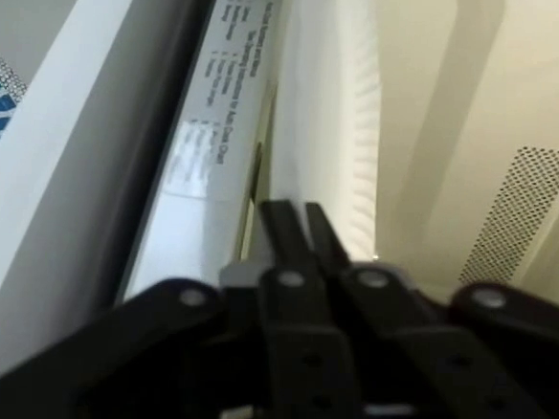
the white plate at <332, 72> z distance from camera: 17.7 centimeters
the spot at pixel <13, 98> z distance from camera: 67.6 centimeters
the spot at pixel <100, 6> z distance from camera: 23.3 centimeters
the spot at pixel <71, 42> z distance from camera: 21.7 centimeters
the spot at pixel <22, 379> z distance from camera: 9.5 centimeters
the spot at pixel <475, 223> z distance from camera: 52.0 centimeters
